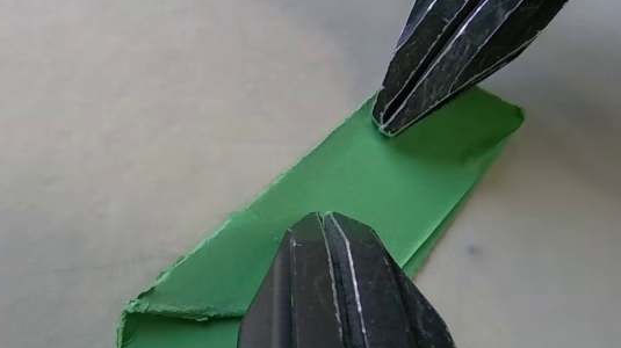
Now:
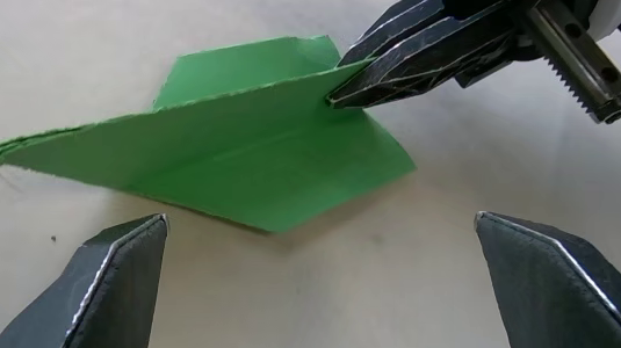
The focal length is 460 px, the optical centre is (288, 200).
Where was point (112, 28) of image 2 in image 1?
out of view
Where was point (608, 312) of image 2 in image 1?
on the gripper
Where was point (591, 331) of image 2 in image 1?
on the gripper
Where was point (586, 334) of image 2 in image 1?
on the gripper
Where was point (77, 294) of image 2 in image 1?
on the gripper
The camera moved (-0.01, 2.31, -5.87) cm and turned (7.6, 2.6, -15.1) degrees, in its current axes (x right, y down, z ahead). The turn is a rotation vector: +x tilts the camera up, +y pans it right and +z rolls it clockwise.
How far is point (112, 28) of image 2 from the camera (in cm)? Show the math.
Same point in image 1: out of view, so can't triangulate
Estimated depth ≈ 17.2 cm
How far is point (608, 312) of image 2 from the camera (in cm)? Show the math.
Same point in image 1: it moves with the camera, so can't triangulate
Estimated depth ≈ 6.3 cm
